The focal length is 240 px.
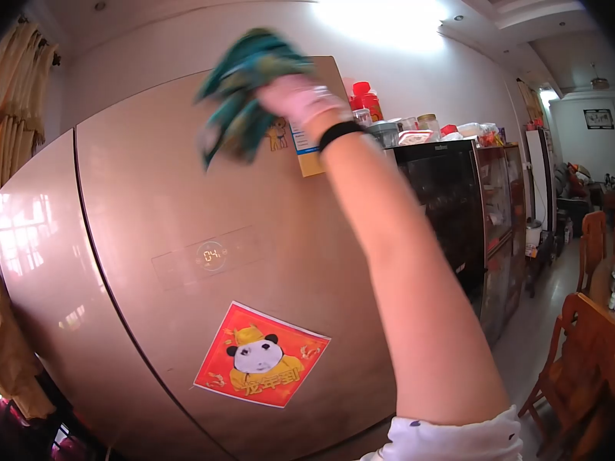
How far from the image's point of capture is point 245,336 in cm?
37.1

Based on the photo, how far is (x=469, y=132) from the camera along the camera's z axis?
1031 mm

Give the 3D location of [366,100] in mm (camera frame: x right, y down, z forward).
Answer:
(280, -611, 973)

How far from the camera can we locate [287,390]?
0.41 meters

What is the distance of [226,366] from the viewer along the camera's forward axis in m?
0.36

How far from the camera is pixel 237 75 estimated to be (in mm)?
284

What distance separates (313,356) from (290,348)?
5.4 cm

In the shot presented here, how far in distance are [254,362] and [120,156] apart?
1384 mm

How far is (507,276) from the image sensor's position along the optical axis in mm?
1148

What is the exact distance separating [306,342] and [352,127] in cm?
37.0

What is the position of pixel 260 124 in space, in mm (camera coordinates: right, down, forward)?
(-72, -166, 337)

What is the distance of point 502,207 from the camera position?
1032 mm

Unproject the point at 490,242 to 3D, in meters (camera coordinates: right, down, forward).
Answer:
(0.965, 0.061, 0.973)

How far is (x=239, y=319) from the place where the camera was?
0.36 meters

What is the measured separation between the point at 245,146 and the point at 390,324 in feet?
0.98

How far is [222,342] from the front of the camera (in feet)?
1.18
